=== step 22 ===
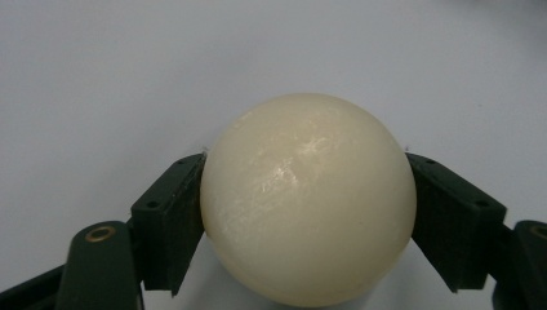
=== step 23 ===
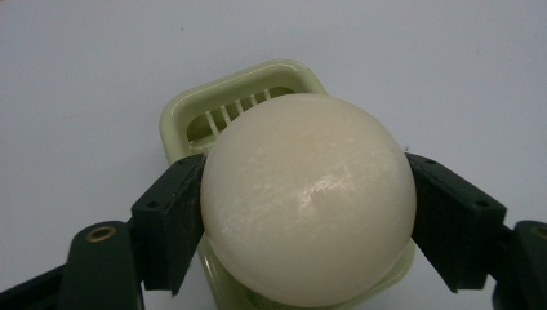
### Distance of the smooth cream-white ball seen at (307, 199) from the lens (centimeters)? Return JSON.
{"value_cm": 7.1}

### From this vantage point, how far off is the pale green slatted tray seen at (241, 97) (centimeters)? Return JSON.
{"value_cm": 15.4}

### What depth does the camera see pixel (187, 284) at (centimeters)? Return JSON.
{"value_cm": 13.6}

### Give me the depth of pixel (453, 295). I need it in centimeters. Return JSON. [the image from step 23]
{"value_cm": 13.3}

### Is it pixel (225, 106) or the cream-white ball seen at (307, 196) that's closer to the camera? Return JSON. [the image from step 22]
{"value": "cream-white ball seen at (307, 196)"}

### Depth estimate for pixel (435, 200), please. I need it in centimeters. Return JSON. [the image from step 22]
{"value_cm": 7.7}

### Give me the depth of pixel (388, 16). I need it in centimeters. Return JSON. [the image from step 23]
{"value_cm": 21.1}

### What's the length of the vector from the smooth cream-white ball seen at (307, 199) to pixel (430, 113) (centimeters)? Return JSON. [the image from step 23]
{"value_cm": 14.3}

